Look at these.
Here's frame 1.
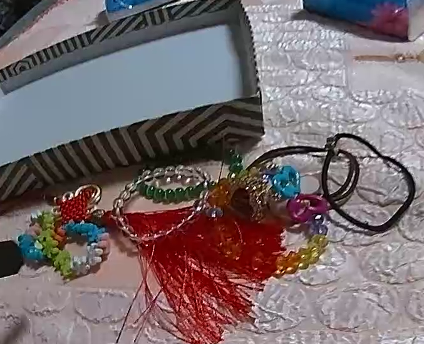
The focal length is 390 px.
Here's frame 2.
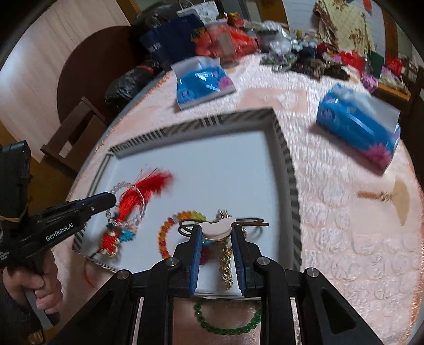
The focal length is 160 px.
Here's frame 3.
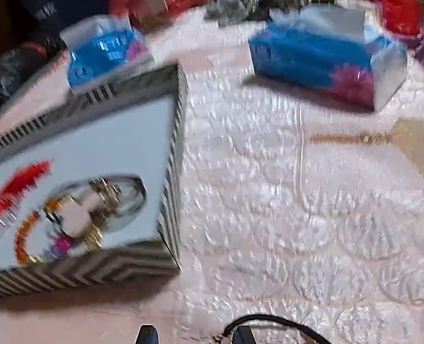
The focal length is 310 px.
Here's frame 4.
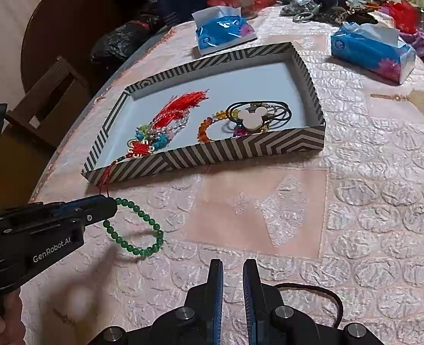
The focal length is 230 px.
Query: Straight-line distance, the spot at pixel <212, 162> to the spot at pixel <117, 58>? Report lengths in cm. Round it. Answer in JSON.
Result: {"estimate_cm": 82}
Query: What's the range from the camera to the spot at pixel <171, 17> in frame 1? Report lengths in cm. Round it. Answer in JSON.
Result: {"estimate_cm": 43}
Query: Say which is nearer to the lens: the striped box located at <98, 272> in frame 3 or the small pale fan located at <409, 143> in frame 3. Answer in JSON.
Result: {"estimate": "striped box"}
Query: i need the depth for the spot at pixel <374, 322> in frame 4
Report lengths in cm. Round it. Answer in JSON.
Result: {"estimate_cm": 12}
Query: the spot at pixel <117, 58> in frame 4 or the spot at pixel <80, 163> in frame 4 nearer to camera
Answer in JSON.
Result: {"estimate": "spot at pixel <80, 163> in frame 4"}
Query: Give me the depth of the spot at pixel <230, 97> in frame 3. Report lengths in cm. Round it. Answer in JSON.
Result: {"estimate_cm": 30}
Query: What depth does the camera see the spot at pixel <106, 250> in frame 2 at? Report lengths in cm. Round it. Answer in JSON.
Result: {"estimate_cm": 18}
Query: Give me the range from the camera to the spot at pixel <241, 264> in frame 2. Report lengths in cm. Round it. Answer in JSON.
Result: {"estimate_cm": 8}
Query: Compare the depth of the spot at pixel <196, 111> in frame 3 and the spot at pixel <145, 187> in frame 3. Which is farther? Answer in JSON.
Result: {"estimate": "spot at pixel <196, 111> in frame 3"}
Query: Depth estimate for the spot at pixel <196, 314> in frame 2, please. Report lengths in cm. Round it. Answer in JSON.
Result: {"estimate_cm": 13}
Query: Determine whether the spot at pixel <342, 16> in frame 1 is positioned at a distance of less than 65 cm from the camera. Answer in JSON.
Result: {"estimate": true}
